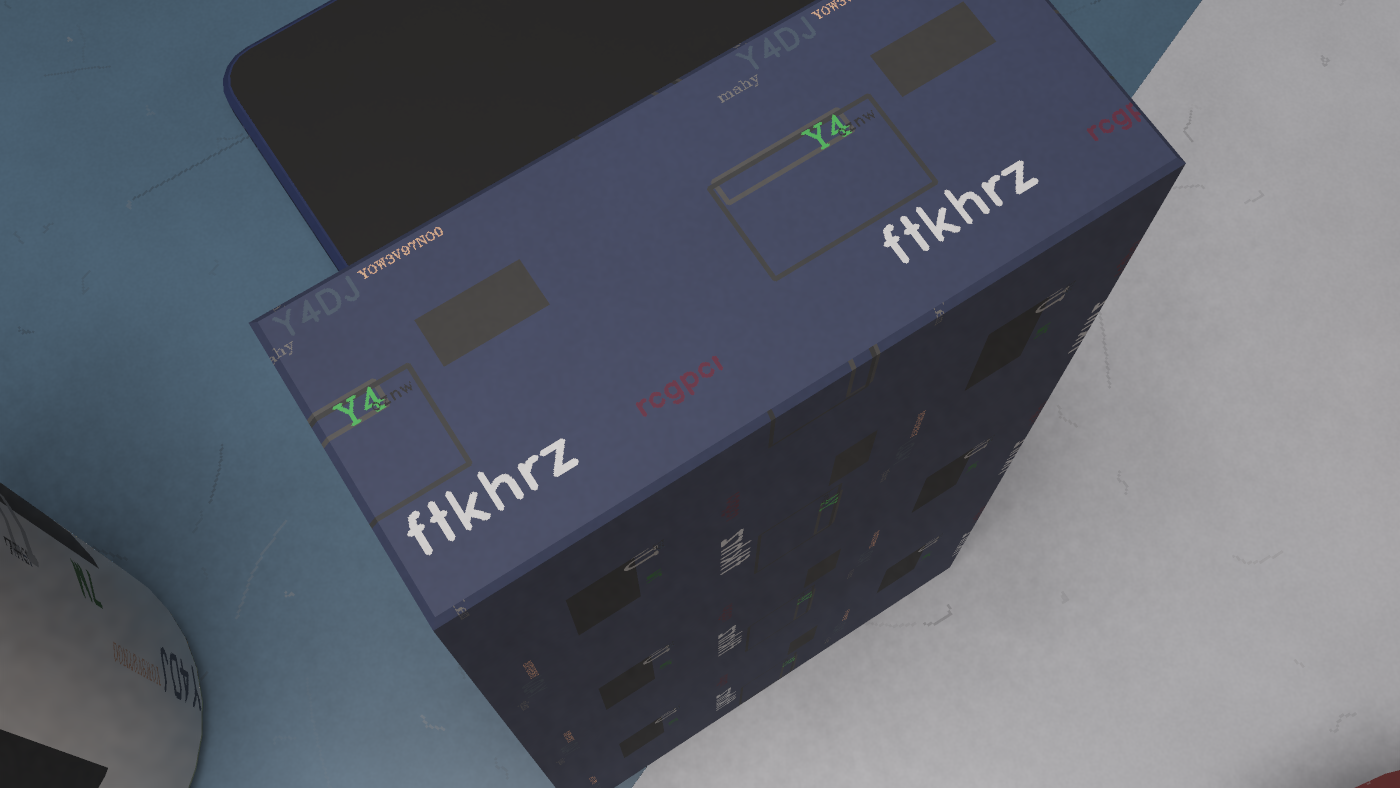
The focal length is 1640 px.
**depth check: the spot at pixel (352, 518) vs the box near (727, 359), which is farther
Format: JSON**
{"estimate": "spot at pixel (352, 518)"}

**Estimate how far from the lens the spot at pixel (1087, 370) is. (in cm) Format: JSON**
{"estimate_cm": 34.1}

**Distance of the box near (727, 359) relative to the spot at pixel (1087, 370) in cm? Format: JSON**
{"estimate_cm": 20.0}

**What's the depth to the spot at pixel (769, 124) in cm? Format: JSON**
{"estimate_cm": 16.6}

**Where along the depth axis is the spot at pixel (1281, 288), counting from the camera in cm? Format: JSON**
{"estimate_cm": 34.7}

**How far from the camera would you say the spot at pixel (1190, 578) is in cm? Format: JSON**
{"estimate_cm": 32.6}

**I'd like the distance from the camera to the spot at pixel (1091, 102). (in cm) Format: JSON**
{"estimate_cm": 16.6}

